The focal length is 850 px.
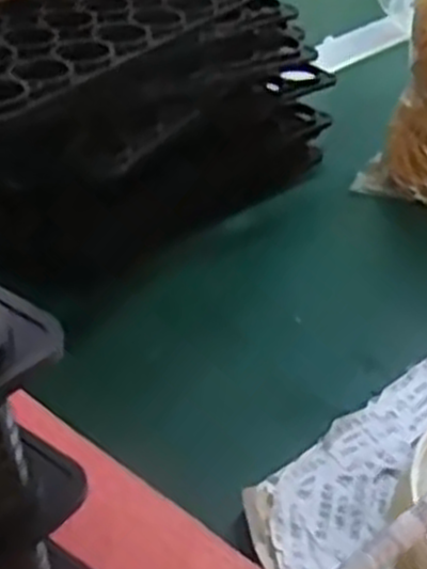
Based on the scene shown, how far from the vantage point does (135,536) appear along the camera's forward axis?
0.889ft

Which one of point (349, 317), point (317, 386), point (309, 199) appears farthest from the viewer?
point (309, 199)

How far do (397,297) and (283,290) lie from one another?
55mm

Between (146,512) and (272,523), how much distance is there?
0.142 ft

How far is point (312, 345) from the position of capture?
0.374 metres

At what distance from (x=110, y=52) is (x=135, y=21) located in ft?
0.123

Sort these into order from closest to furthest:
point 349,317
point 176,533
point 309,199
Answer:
point 176,533 → point 349,317 → point 309,199

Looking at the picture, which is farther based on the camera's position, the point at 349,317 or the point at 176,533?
the point at 349,317

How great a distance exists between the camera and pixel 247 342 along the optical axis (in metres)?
0.376

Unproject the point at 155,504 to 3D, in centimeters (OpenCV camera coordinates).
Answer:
(-2.0, 7.5, 28.2)

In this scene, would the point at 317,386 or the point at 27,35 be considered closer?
the point at 317,386

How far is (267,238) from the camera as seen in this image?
0.449 meters

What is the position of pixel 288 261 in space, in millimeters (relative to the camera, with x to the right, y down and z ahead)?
(38, -11, 431)

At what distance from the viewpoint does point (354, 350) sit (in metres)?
0.371

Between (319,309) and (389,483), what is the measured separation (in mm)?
114

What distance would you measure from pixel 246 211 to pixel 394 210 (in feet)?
0.268

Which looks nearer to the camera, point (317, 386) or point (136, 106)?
point (317, 386)

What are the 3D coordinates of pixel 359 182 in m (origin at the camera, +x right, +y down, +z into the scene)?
(0.083, -0.057, 0.491)

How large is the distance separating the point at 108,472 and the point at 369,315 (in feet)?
0.518

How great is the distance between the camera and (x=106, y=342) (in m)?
0.373

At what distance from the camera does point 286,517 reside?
28.5 cm

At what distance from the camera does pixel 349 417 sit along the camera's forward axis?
1.075ft

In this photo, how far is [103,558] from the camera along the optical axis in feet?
0.868
